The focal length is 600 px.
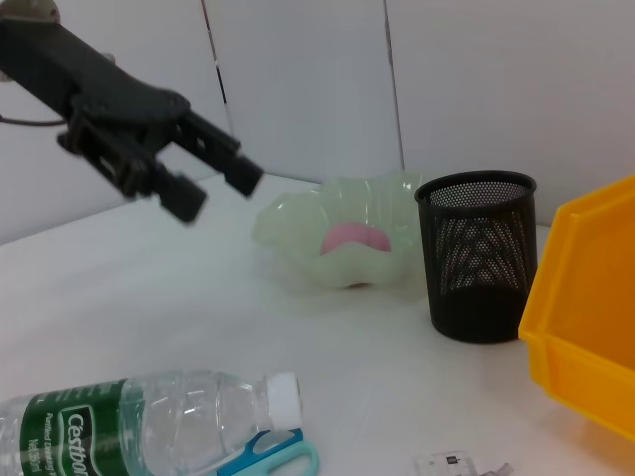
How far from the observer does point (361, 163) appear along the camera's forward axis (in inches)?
31.50

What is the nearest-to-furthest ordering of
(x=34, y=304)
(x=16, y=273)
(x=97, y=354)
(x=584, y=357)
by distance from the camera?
(x=584, y=357)
(x=97, y=354)
(x=34, y=304)
(x=16, y=273)

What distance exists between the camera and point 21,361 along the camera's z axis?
0.517 metres

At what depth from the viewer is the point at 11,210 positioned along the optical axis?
0.860 metres

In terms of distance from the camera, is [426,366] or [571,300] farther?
[426,366]

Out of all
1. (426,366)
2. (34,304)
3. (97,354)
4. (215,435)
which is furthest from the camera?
(34,304)

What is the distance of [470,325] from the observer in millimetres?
425

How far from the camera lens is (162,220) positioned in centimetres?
83.6

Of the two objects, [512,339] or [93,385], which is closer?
[93,385]

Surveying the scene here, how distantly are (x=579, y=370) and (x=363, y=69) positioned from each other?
1.701ft

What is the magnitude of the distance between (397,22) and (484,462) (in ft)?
1.635

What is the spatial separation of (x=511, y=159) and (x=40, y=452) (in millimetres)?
489

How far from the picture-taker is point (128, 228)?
32.49 inches

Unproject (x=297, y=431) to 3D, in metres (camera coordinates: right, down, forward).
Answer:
(-0.012, 0.116, 0.365)

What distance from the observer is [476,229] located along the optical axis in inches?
15.63

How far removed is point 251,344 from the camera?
481 mm

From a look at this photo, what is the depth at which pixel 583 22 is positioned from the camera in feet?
1.682

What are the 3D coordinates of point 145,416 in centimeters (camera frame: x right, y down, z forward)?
(-9.3, 9.6, 33.0)

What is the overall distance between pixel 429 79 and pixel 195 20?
46.6 centimetres

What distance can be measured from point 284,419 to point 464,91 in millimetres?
423

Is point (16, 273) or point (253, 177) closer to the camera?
point (253, 177)

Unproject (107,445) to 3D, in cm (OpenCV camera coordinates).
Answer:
(-11.0, 10.9, 32.3)

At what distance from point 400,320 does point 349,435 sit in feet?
0.444
